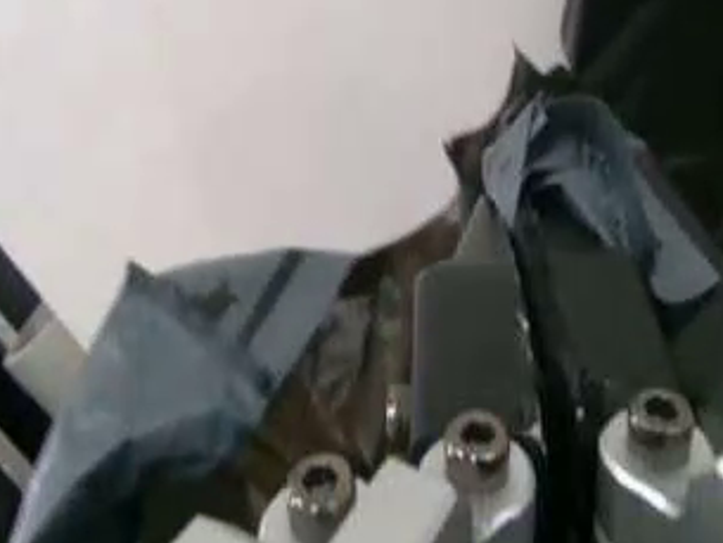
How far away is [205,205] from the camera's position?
0.70 meters

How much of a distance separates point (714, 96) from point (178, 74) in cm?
41.8

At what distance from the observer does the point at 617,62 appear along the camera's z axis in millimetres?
455

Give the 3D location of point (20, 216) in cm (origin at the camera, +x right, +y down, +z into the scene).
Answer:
(-34.3, -4.2, 80.6)

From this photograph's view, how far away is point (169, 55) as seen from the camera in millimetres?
642

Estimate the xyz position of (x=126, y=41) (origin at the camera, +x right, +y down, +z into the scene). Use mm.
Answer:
(-194, -143, 651)

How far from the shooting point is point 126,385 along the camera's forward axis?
24.8 cm

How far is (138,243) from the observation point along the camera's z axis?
2.486 feet

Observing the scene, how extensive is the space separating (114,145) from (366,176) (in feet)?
0.79

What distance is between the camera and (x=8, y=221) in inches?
32.01

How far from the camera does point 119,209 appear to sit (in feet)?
2.46

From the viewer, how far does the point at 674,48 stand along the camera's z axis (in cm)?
44.1

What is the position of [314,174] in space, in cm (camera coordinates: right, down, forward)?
(-3.9, -6.1, 64.4)

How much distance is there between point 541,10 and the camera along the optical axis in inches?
19.96
